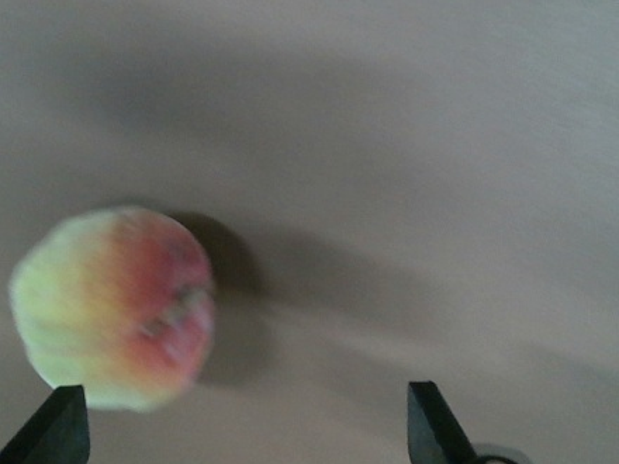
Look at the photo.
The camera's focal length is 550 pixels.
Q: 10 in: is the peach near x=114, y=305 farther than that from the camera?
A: no
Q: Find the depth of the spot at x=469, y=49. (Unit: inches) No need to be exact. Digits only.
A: 8
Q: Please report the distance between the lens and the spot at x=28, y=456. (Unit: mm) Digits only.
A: 116
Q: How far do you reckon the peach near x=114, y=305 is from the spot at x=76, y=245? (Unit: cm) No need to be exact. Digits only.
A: 3
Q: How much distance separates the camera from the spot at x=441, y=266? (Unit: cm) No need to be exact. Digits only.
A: 22
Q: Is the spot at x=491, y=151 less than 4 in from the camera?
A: no
